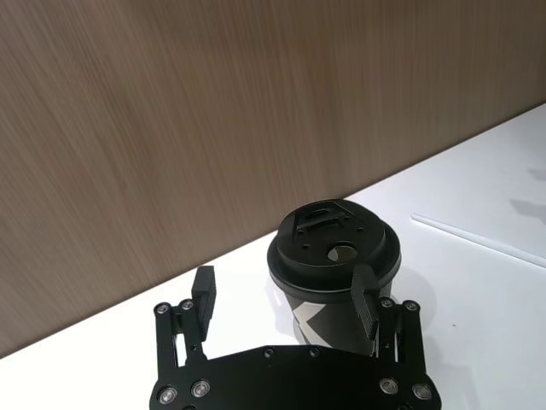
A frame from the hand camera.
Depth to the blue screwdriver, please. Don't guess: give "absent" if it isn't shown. absent
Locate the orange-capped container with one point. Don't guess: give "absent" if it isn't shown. absent
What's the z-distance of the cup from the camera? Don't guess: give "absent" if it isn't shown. About 205 mm from the camera.
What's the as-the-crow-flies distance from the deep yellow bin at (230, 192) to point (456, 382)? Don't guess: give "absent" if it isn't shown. absent
